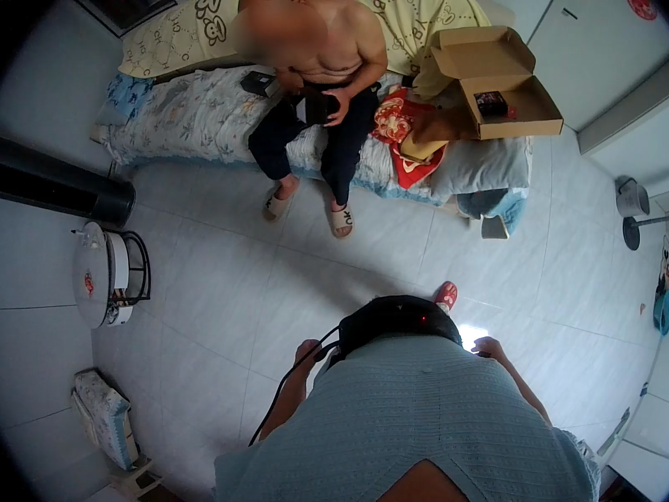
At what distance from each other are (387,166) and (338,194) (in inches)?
10.09

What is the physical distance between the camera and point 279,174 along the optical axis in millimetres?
1212

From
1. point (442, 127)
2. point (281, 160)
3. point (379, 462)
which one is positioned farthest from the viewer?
point (281, 160)

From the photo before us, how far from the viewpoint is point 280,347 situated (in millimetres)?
1425

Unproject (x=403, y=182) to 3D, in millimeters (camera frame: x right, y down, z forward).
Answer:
(277, -281, 987)

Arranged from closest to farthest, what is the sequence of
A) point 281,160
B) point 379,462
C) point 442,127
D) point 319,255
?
point 379,462 → point 442,127 → point 281,160 → point 319,255

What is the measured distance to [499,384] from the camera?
22.9cm

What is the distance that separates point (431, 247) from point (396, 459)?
48.84 inches

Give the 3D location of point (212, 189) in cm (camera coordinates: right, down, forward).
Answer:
(-81.4, -41.2, 153.2)

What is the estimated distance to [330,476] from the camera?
16.4cm

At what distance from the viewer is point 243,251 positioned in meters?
1.469

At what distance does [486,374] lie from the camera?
0.246 metres

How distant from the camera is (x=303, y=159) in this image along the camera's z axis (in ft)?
3.685

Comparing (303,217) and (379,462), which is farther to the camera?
(303,217)

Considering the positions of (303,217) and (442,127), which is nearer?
(442,127)

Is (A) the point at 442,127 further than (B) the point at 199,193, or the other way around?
(B) the point at 199,193

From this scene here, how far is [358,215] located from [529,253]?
1.058m

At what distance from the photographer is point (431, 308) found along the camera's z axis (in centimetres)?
49.2

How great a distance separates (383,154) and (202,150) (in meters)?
1.017

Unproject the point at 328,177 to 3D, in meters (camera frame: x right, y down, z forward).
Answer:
(-0.026, -0.308, 1.053)

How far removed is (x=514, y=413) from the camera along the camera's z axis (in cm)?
18.3

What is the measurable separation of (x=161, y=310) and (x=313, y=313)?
121.5 cm

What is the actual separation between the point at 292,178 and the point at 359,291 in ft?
2.341
